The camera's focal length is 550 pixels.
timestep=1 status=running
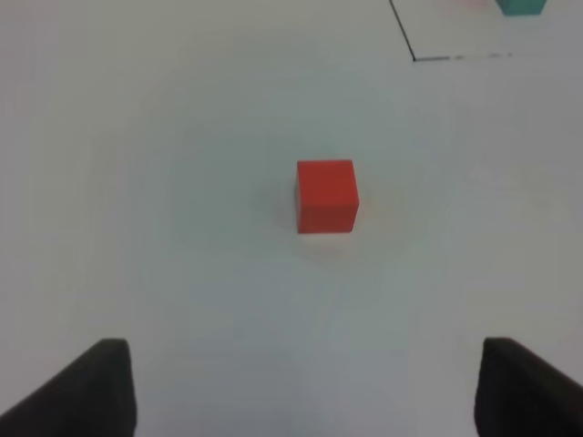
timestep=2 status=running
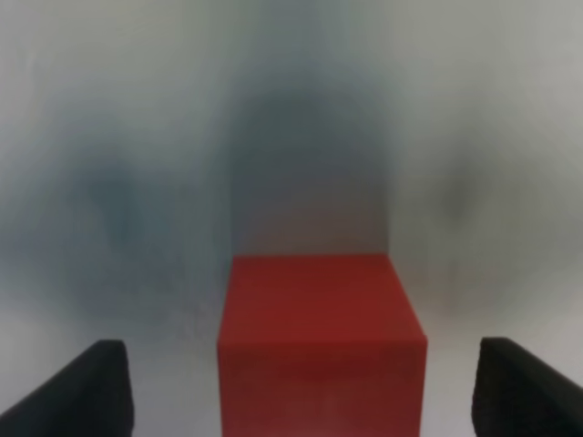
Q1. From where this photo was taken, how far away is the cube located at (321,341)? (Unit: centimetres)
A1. It's 11.0 cm away.

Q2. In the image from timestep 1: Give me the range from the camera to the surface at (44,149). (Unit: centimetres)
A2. I'd say 43.7 cm.

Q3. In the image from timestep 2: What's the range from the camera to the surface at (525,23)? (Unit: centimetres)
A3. It's about 13.2 cm away.

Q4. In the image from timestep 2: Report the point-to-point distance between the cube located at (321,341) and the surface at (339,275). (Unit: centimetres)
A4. The distance is about 3.2 cm.

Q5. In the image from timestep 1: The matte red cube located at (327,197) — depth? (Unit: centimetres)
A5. Estimated at 37.0 cm.

